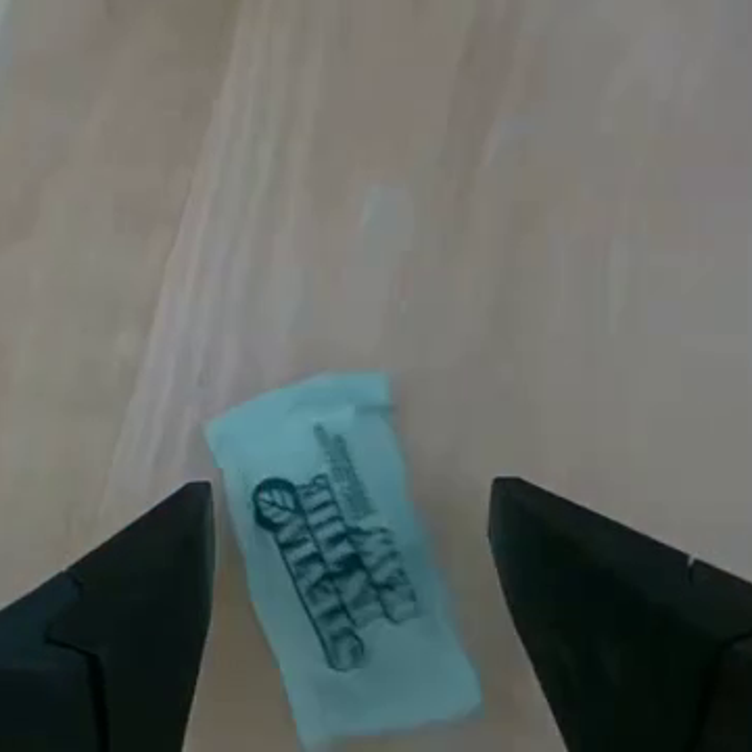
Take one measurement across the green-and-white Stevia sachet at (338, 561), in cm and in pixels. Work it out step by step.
Actual size ≈ 3.0 cm
Edge pixels: (250, 589), (426, 535)
Size in pixels = √((426 - 250)² + (589 - 535)²) = 184 px
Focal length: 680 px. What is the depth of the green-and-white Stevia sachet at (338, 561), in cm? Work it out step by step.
Depth = focal length × actual size / size in pixels = 680 × 3.0 / 184 = 11.1 cm
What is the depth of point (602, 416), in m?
0.114
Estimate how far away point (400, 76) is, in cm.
12.7
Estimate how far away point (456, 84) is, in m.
0.126
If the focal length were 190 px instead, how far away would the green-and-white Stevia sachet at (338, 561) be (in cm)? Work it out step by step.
Depth = focal length × actual size / size in pixels = 190 × 3.0 / 184 = 3.1 cm
